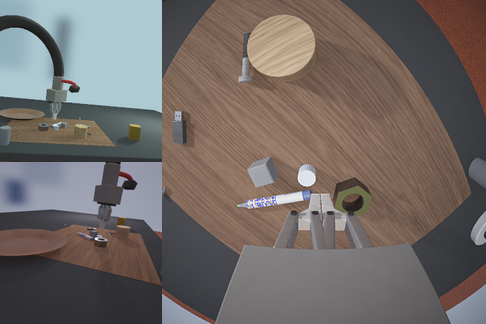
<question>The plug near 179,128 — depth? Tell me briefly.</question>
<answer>I'd estimate 163 millimetres.</answer>
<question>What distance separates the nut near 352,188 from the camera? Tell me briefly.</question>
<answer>Its depth is about 185 millimetres.</answer>
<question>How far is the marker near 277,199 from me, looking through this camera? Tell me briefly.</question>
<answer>198 millimetres.</answer>
